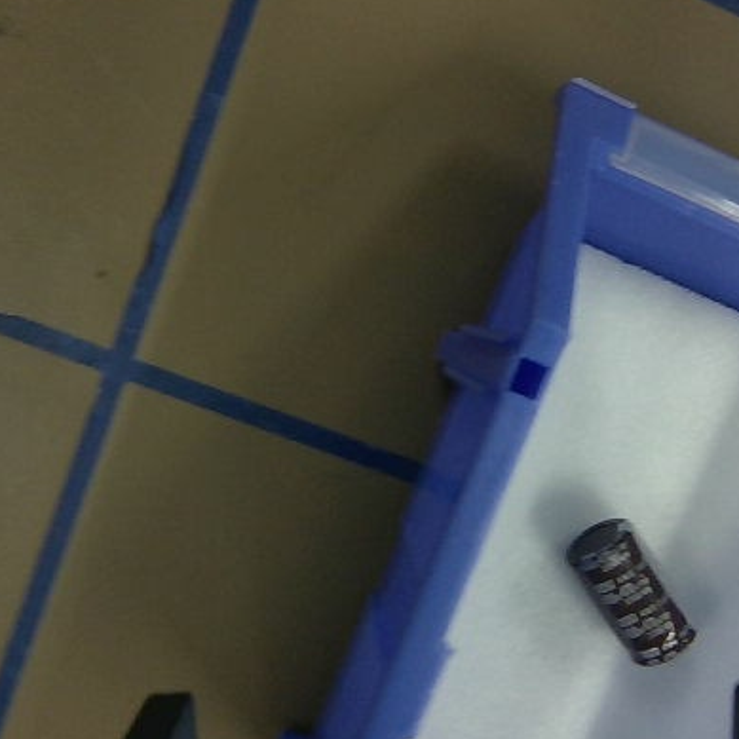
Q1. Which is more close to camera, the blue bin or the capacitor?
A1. the blue bin

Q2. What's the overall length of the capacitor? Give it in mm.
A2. 66 millimetres

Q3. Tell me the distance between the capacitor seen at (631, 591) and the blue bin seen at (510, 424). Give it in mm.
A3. 152 millimetres

